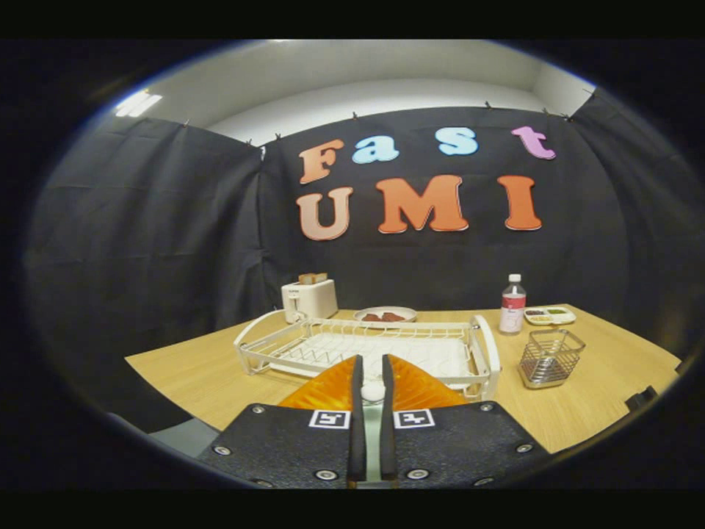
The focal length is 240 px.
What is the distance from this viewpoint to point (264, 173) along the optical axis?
1187 millimetres

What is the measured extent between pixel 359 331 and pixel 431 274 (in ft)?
1.252

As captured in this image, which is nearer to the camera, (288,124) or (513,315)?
(513,315)

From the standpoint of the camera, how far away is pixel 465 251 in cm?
80.7

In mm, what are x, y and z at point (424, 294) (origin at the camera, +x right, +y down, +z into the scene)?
(268, 130, 868)

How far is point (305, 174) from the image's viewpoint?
42.84 inches

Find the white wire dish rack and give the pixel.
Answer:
(366, 345)

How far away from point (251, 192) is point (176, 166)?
47.5 cm

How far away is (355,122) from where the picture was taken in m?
0.988

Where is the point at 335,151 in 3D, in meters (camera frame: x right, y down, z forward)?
(-0.083, -0.613, 1.023)

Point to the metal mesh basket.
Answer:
(550, 358)

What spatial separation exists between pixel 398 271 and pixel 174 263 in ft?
3.023

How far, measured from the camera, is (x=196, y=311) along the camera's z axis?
0.877 m

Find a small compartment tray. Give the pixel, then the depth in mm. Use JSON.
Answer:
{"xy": [550, 315], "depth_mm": 531}

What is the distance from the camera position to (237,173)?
107.5cm

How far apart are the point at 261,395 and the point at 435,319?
2.021 ft

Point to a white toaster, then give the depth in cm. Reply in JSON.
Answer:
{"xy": [309, 299], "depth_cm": 73.4}

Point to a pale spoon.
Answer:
(371, 393)

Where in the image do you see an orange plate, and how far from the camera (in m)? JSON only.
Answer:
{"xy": [322, 391], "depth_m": 0.091}

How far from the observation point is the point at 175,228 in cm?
80.1

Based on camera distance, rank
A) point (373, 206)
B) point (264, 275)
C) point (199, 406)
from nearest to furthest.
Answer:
point (199, 406)
point (373, 206)
point (264, 275)

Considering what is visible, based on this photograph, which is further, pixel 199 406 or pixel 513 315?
pixel 513 315

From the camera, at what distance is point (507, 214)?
0.741 metres
